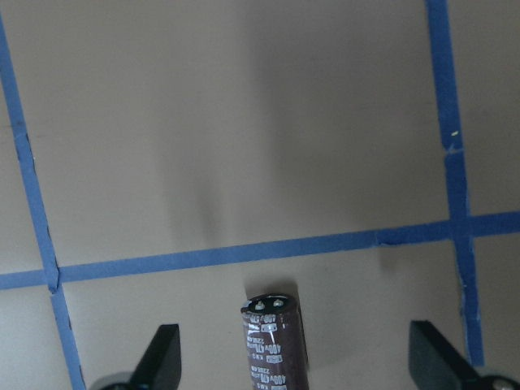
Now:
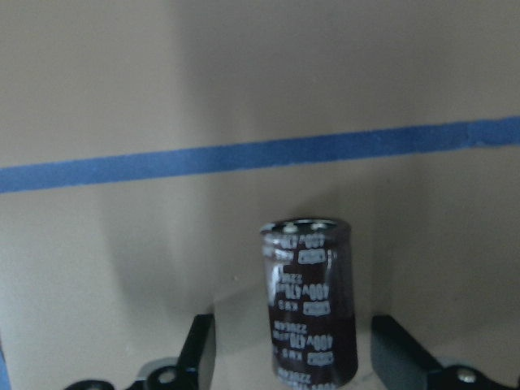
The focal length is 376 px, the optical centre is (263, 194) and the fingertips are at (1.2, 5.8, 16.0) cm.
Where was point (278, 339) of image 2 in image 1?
[254, 376]
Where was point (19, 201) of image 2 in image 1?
[92, 285]
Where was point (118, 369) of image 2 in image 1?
out of view
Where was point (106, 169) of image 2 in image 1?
[145, 264]
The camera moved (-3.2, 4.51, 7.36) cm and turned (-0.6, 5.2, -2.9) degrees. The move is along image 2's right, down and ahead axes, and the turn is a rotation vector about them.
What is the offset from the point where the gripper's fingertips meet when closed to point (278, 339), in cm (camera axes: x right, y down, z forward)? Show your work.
Same point in image 1: (254, 376)
Lens distortion: small
With the camera's turn undone = (254, 376) rotated by (0.6, -5.2, 2.9) degrees = (211, 371)
Parallax in x = 211 - 278 = -67 px
Pixels from centre = 211 - 263 = -52 px
Depth = (focal length · move right - pixels from centre · move ahead) / parallax = (376 · (-3.2) - (-52) · 7.36) / (-67) = (-1203.2 - (-382.72)) / (-67) = -820.48 / (-67) = 12.2 cm
Right of the camera = (x - centre x) · depth / focal length = (278 - 263) · 12.2 / 376 = 0.5 cm
Down from the camera = (y - centre y) · depth / focal length = (339 - 194) · 12.2 / 376 = 4.7 cm
From the fingertips = (right, down, depth) - fingertips = (0.5, 4.7, 12.2) - (1.2, 5.8, 16.0) = (-0.7, -1.1, -3.8) cm
Between the fingers? maybe
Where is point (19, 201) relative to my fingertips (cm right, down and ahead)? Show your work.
Same point in image 1: (92, 285)
Lens distortion: small
With the camera's turn undone = (92, 285) rotated by (0.6, -5.2, 2.9) degrees = (45, 275)
Parallax in y = 275 - 201 = 74 px
Pixels from centre = 275 - 194 = 81 px
Depth = (focal length · move down - pixels from centre · move ahead) / parallax = (376 · 4.51 - 81 · 7.36) / 74 = (1695.76 - 596.16) / 74 = 1099.6 / 74 = 14.9 cm
Right of the camera = (x - centre x) · depth / focal length = (19 - 263) · 14.9 / 376 = -9.7 cm
Down from the camera = (y - centre y) · depth / focal length = (201 - 194) · 14.9 / 376 = 0.3 cm
From the fingertips = (right, down, depth) - fingertips = (-9.7, 0.3, 14.9) - (1.2, 5.8, 16.0) = (-10.9, -5.5, -1.1) cm
Between the fingers? no
